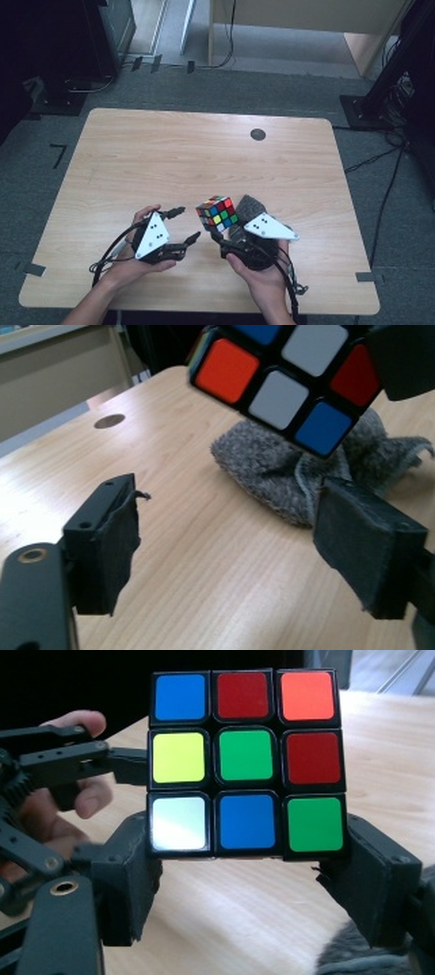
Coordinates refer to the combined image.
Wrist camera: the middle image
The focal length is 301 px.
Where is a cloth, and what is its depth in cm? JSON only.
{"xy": [290, 471], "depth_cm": 22.9}
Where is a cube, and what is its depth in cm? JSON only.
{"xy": [287, 378], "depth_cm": 13.6}
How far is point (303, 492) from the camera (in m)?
0.21
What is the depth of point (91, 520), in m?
0.07
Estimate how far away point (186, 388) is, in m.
0.52
